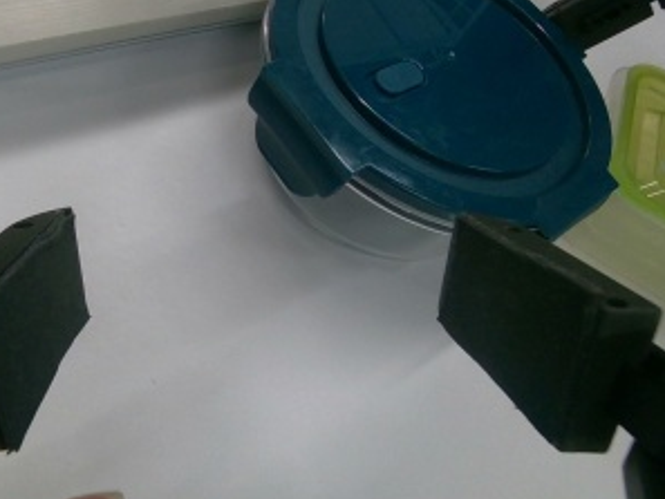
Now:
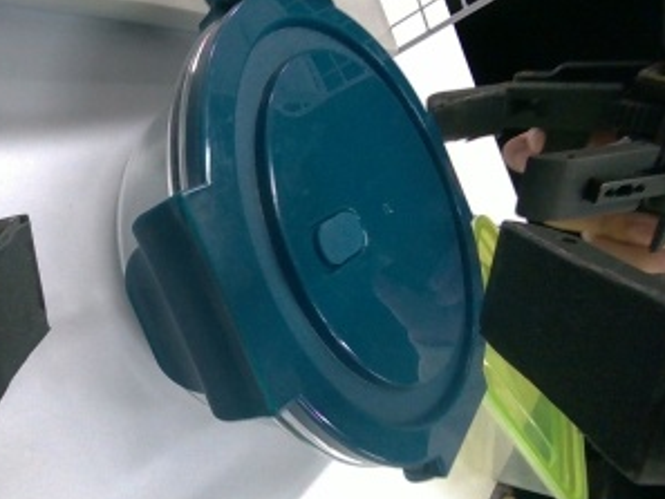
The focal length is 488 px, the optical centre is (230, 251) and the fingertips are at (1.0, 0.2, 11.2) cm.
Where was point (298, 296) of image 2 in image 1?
[361, 111]
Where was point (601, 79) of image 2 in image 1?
out of view
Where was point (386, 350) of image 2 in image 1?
[457, 142]
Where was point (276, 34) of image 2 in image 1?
out of view
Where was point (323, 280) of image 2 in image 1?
[384, 102]
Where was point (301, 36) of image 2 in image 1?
out of view
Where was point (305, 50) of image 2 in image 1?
out of view
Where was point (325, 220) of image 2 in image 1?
[382, 68]
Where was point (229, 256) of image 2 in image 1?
[300, 91]
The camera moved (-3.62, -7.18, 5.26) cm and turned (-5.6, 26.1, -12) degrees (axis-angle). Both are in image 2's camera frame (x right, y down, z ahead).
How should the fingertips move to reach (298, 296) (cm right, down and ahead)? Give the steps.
Match in image 1: (361, 111)
Lens distortion: small
Without the rotation = (361, 111) rotated by (5.6, -26.1, 12) degrees = (168, 70)
Shift in y = 70 - 296 = -226 px
Pixels from centre = 70 - 251 = -181 px
Depth = (focal length * move down - pixels from centre * move ahead) / shift = (488 * (-7.18) - (-181) * 5.26) / (-226) = (-3503.84 - (-952.06)) / (-226) = -2551.78 / (-226) = 11.3 cm
Right of the camera = (x - centre x) * depth / focal length = (298 - 230) * 11.3 / 488 = 1.6 cm
Down from the camera = (y - centre y) * depth / focal length = (296 - 251) * 11.3 / 488 = 1.0 cm
Offset = (right, down, depth) - fingertips = (1.6, 1.0, 11.3) - (1.0, 0.2, 11.2) = (0.6, 0.8, 0.1) cm
Between the fingers? yes
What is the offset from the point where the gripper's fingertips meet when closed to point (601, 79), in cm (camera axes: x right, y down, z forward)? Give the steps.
Match in image 1: out of view, so can't triangulate
Estimated depth ≈ 22.5 cm
Right of the camera ≈ 17.3 cm
Down from the camera ≈ -8.0 cm
Offset = (right, down, depth) - fingertips = (17.3, -8.0, 22.5) - (1.0, 0.2, 11.2) = (16.3, -8.2, 11.3) cm
Between the fingers? no
